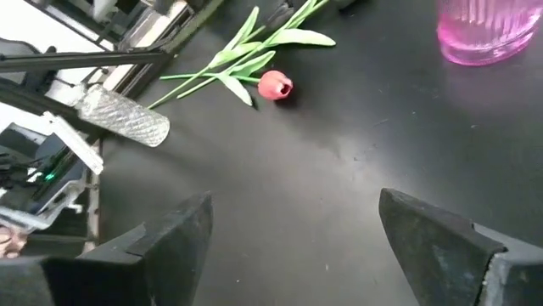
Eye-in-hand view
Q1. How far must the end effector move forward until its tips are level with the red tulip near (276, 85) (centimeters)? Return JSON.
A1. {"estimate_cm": 21.7}

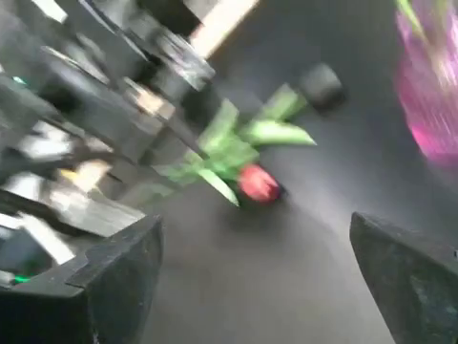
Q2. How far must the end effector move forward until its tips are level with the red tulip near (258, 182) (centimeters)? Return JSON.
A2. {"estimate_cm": 23.6}

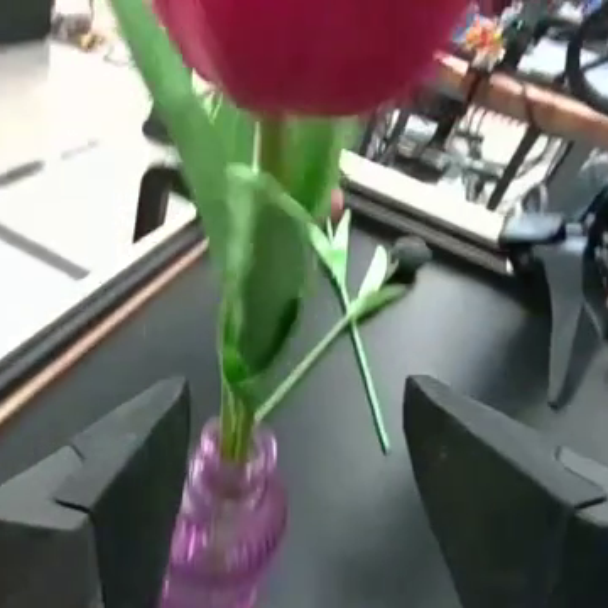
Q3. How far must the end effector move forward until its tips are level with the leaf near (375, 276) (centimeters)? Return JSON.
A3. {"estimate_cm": 42.4}

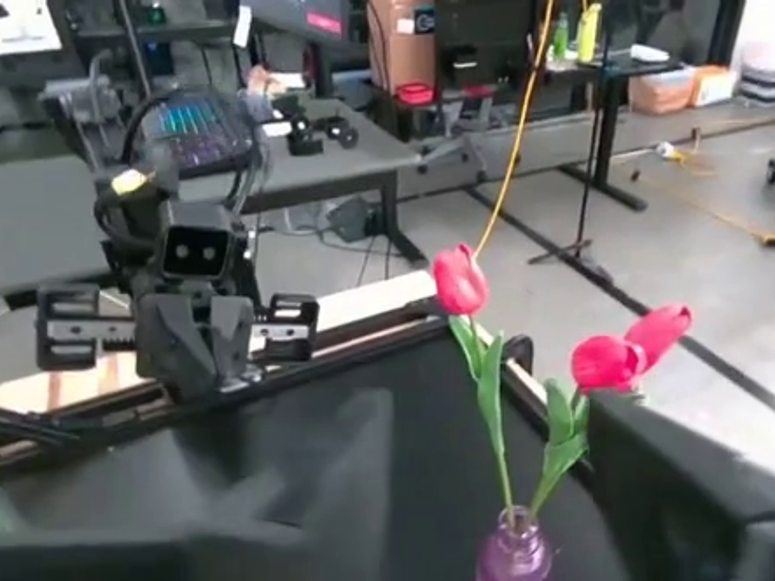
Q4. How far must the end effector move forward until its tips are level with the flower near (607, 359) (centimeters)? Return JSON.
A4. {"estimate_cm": 17.7}

